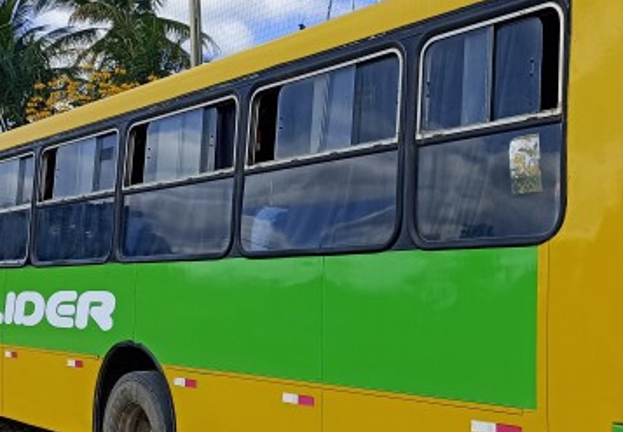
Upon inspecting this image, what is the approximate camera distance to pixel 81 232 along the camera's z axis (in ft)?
24.4

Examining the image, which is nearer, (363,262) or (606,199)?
(606,199)

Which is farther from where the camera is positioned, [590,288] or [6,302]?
[6,302]

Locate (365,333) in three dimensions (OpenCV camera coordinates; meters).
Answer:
(0.26, 0.56, 4.79)

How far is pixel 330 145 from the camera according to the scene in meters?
5.14

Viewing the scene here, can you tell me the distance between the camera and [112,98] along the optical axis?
7.32 m

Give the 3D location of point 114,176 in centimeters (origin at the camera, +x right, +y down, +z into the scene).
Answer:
(-137, -27, 709)

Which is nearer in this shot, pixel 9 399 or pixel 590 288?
pixel 590 288

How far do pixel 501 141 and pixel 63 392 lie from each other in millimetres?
4412

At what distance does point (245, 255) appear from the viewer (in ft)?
18.6

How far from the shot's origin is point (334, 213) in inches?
200

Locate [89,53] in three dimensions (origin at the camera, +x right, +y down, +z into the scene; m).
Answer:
(-5.85, -4.32, 27.08)

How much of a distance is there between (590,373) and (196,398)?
9.37 ft

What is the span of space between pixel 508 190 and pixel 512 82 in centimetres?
46

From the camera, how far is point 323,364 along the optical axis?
5.02 meters

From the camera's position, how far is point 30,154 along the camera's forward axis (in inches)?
328

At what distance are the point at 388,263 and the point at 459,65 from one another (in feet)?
3.20

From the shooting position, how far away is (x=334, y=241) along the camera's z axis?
5056mm

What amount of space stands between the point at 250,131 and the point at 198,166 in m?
0.56

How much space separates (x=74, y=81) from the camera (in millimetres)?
27756

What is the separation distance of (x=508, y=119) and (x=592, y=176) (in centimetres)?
51

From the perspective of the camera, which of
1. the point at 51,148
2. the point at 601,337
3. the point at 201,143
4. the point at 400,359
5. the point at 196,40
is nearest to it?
the point at 601,337

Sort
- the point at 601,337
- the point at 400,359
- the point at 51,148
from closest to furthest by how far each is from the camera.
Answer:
the point at 601,337
the point at 400,359
the point at 51,148
